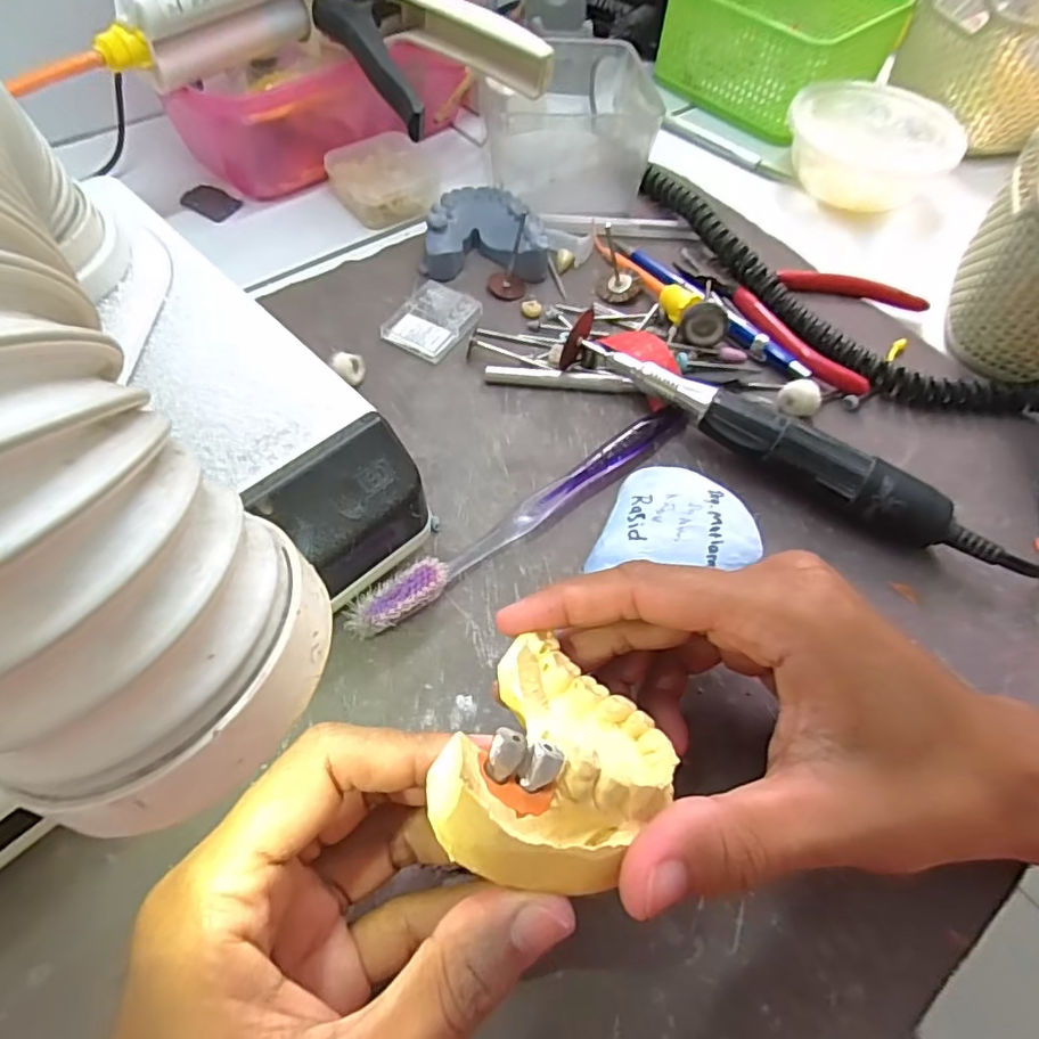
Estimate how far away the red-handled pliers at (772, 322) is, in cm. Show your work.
Edge pixels: (686, 248), (869, 393)
Real span across the line of sight ≈ 12.8 cm
Span in the image = √((869 - 686)² + (393 - 248)²) = 233 px
Focal length ≈ 650 px
Depth = focal length · real span / span in the image = 650 · 12.8 / 233 = 35.7 cm
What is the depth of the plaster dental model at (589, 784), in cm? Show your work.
Edge pixels: (609, 690), (484, 879)
Real span across the line of sight ≈ 5.6 cm
Span in the image = √((609 - 484)² + (879 - 690)²) = 227 px
Depth = focal length · real span / span in the image = 650 · 5.6 / 227 = 16.0 cm
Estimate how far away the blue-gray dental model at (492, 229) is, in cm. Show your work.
Edge pixels: (425, 234), (547, 234)
Real span across the line of sight ≈ 6.8 cm
Span in the image = 547 - 425 = 122 px
Depth = focal length · real span / span in the image = 650 · 6.8 / 122 = 36.2 cm
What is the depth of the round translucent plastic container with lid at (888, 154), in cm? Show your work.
Edge pixels: (791, 145), (967, 145)
Real span across the line of sight ≈ 11.4 cm
Span in the image = 967 - 791 = 176 px
Depth = focal length · real span / span in the image = 650 · 11.4 / 176 = 42.1 cm
